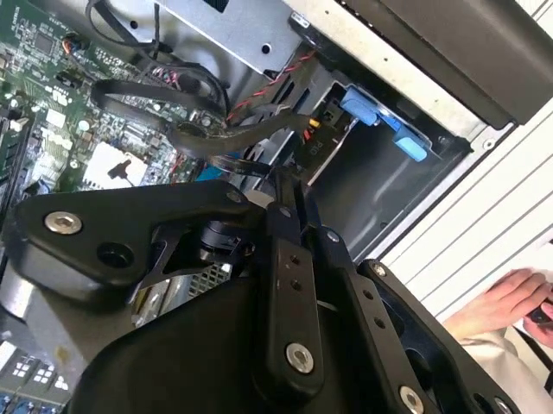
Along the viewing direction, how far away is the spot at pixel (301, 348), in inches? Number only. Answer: 2.7
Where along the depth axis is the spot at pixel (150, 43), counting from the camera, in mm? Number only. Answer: 262
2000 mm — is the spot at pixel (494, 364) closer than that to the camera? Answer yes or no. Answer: yes
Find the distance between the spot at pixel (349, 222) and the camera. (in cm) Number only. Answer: 21.8
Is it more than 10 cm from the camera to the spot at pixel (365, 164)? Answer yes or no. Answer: yes
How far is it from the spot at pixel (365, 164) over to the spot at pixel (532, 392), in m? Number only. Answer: 0.855
